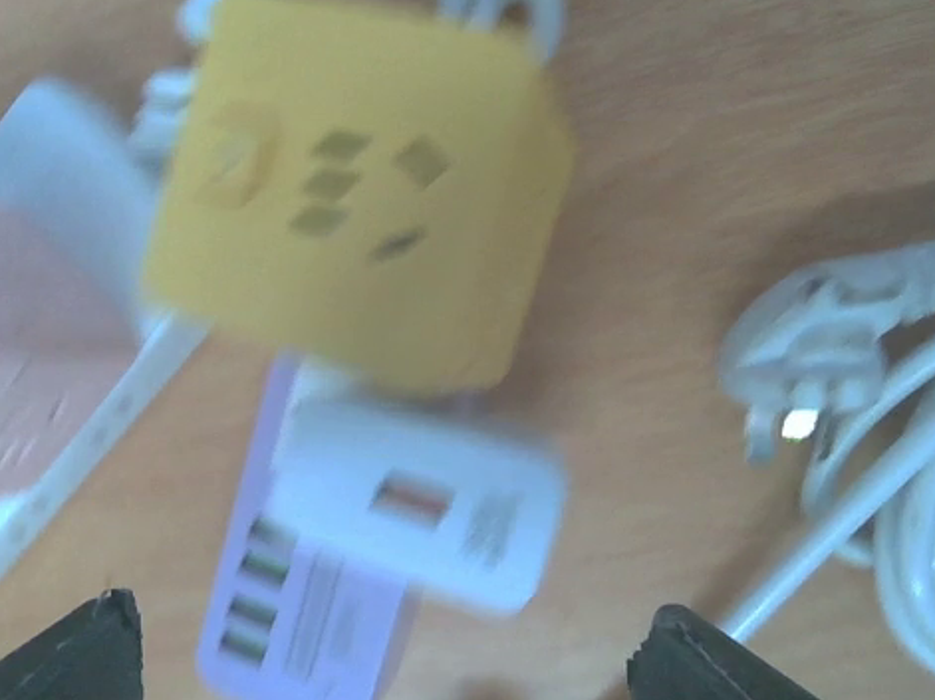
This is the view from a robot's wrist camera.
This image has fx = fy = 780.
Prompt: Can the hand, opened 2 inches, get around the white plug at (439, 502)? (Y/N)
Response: Y

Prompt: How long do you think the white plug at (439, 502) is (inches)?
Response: roughly 2.0 inches

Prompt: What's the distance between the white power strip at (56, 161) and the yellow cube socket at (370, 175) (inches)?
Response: roughly 4.9 inches

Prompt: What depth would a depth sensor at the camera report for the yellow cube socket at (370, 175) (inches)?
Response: roughly 5.0 inches

